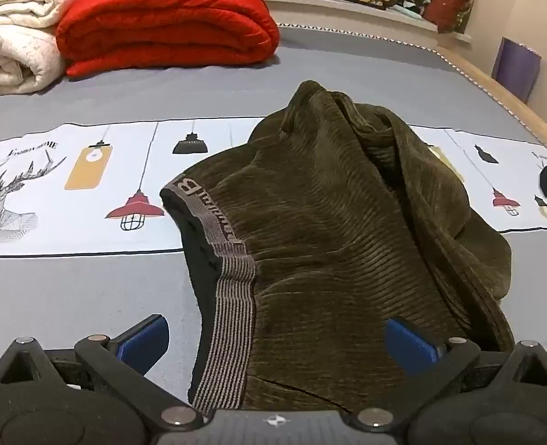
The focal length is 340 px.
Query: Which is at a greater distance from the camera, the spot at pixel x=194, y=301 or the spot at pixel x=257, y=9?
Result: the spot at pixel x=257, y=9
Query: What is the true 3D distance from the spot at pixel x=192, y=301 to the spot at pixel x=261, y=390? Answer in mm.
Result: 120 millimetres
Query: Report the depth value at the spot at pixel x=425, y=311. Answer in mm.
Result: 294 millimetres
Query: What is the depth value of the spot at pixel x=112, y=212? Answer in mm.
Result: 408 millimetres
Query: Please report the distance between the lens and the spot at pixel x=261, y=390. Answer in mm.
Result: 255 millimetres
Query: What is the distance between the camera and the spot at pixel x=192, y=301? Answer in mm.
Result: 329 millimetres
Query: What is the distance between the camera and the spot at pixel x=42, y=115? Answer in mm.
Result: 600 millimetres
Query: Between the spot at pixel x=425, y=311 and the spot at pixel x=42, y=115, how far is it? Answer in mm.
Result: 810 millimetres
